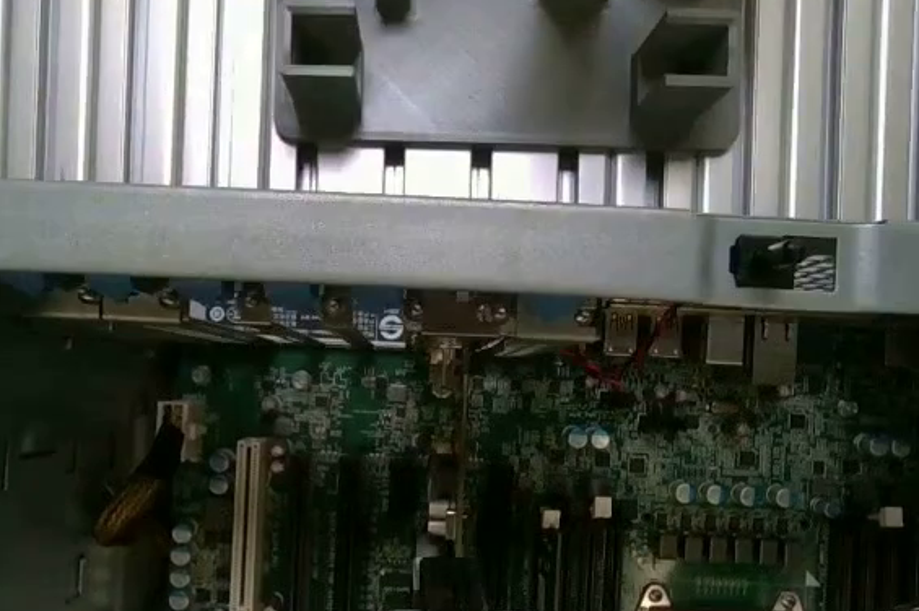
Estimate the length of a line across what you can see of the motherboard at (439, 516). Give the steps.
Physical span ≈ 30.1 cm
Edges: (174, 511), (912, 525)
Span in the image = √((912 - 174)² + (525 - 511)²) = 738 px
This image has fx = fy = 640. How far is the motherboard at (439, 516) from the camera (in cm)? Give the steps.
Distance from the camera = focal length · physical span / span in the image = 640 · 30.1 / 738 = 26.1 cm
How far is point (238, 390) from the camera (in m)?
0.269
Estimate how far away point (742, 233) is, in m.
0.117
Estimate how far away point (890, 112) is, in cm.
28.9
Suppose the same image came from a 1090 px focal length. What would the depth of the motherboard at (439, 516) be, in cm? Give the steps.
Distance from the camera = focal length · physical span / span in the image = 1090 · 30.1 / 738 = 44.5 cm
